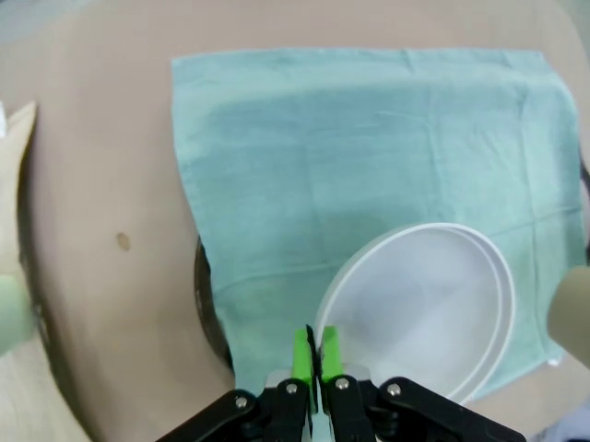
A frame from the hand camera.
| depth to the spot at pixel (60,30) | 21cm. |
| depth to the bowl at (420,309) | 17cm. |
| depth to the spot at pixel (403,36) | 28cm. |
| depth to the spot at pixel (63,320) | 23cm. |
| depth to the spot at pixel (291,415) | 9cm. |
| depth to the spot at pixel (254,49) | 25cm. |
